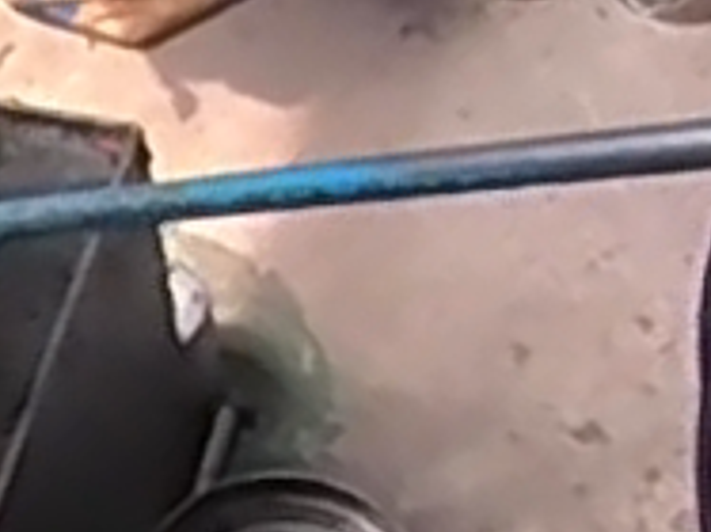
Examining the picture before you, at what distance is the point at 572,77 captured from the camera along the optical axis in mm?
1158

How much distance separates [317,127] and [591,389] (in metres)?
0.224

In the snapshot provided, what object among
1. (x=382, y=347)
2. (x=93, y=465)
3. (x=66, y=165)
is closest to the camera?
(x=66, y=165)

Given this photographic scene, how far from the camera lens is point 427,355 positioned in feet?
3.571

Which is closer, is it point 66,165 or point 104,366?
point 66,165

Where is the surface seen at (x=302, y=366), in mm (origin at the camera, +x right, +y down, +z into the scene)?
(-27, 51, 1085)

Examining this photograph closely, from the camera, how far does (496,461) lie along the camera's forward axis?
1051 millimetres

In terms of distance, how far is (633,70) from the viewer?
3.834 feet

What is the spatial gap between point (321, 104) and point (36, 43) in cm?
16.5

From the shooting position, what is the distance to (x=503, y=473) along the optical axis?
3.437 ft

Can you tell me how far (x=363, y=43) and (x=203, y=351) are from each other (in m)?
0.233

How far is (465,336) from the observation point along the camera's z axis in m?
1.090

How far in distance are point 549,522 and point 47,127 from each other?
33.6 cm

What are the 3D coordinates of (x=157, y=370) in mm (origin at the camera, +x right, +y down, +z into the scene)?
(-96, 50, 1033)

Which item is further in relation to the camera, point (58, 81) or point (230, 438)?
point (58, 81)

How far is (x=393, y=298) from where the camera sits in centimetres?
109.8

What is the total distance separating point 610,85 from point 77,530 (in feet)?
1.297

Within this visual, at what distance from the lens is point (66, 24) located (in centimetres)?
119.1

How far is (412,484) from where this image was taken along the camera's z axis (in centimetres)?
104.6

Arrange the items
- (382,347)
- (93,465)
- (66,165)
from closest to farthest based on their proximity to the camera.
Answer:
(66,165) < (93,465) < (382,347)

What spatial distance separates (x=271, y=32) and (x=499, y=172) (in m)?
0.733

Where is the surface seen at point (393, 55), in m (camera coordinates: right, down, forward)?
(0.022, -0.120, 1.205)

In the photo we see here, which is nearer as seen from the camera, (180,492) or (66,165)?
(66,165)
